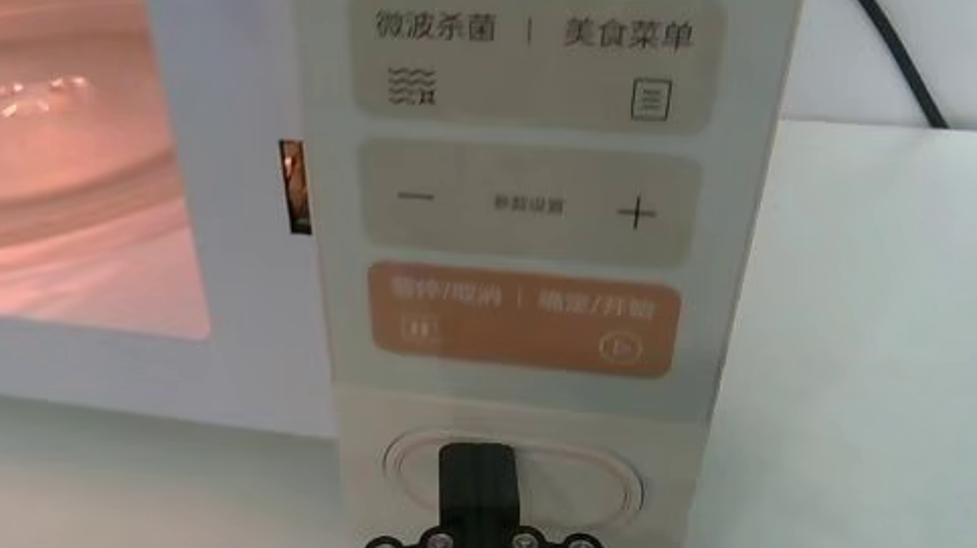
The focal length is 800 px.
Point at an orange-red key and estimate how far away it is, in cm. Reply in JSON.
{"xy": [522, 322], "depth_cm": 15.7}
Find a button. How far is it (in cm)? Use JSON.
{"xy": [575, 486], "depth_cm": 17.9}
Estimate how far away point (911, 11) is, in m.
0.403
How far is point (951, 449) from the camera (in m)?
0.242
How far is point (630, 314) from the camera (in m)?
0.152
